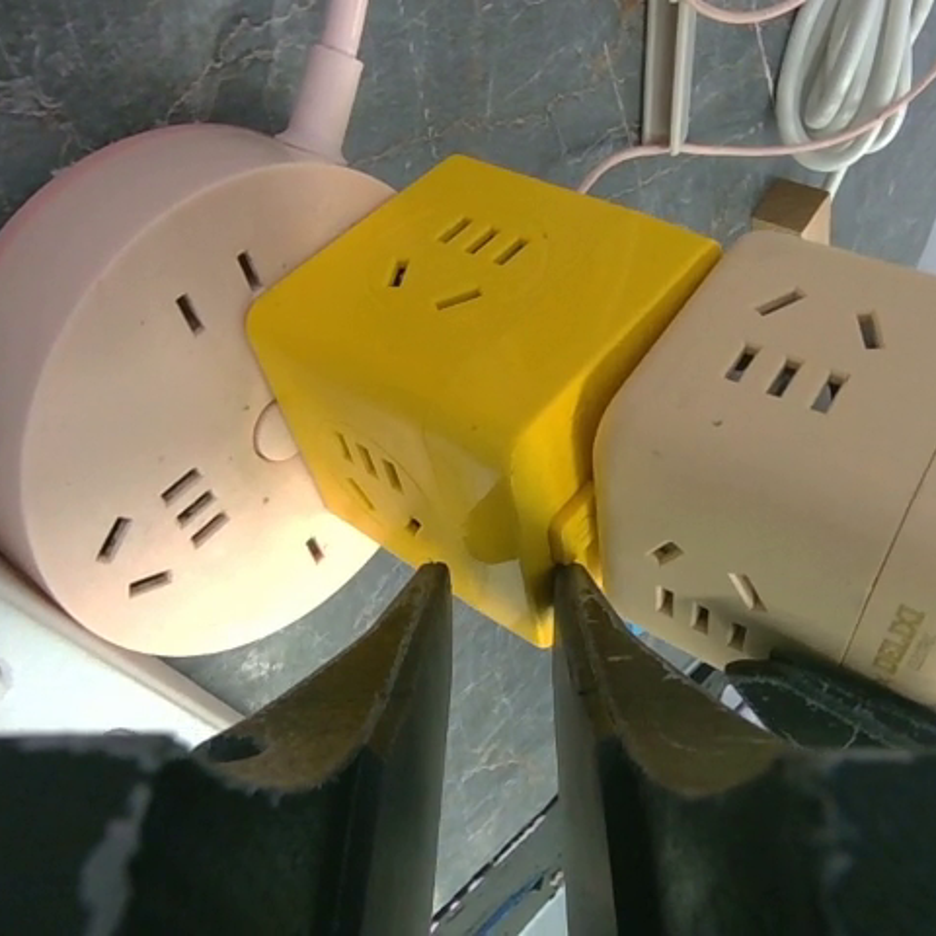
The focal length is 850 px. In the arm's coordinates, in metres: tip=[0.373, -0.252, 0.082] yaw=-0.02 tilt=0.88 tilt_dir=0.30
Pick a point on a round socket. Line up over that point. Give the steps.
Round socket: at (139, 496)
Going straight down, the gripper lands at: (496, 576)
Offset right in the picture ≈ -0.038 m
Offset up in the picture ≈ 0.016 m
Picture right, in the arm's axes = (cos(yaw), sin(yaw)) = (cos(-0.02), sin(-0.02)) = (1.000, -0.020)
Picture up, in the arm's axes = (-sin(yaw), cos(yaw)) = (0.020, 1.000)
Move = offset right * picture right + offset up * picture up = -0.038 * (1.000, -0.020) + 0.016 * (0.020, 1.000) = (-0.038, 0.017) m
Target = tip + move = (0.373, -0.252) + (-0.038, 0.017) = (0.335, -0.235) m
Length of the move = sqrt((-0.038)^2 + 0.017^2) = 0.042 m
Lined up already (within 0.02 m)? 0.042 >= 0.02, so no
